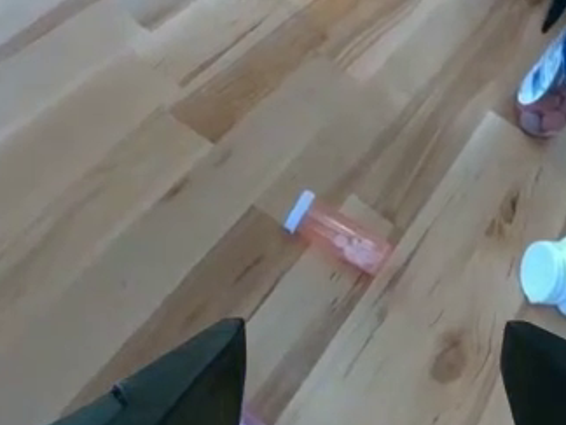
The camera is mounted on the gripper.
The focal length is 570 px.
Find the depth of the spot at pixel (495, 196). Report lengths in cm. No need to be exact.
Estimated at 40 cm.
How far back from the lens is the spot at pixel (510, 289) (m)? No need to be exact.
I'd estimate 0.36 m.
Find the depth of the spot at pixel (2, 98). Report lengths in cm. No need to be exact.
I'd say 36 cm.
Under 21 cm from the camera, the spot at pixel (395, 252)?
No
